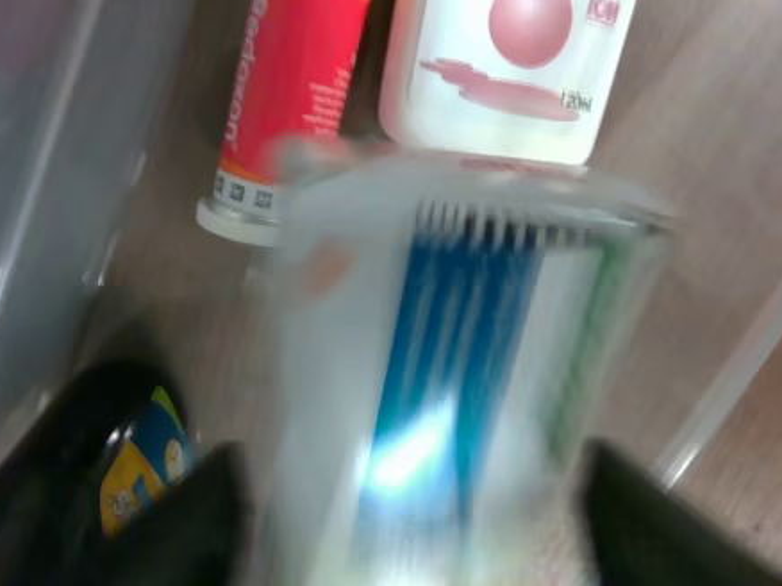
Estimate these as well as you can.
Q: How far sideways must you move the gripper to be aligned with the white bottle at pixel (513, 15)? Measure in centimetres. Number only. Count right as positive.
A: 2.3
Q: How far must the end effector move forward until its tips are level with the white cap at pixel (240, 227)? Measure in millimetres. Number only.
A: 64
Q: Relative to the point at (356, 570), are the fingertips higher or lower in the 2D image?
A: higher
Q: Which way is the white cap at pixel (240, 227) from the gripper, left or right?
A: left
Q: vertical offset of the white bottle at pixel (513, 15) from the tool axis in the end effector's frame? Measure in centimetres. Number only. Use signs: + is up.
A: 6.5
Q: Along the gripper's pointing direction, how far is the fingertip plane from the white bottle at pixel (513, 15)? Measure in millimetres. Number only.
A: 79
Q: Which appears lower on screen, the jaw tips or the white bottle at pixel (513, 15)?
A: the jaw tips
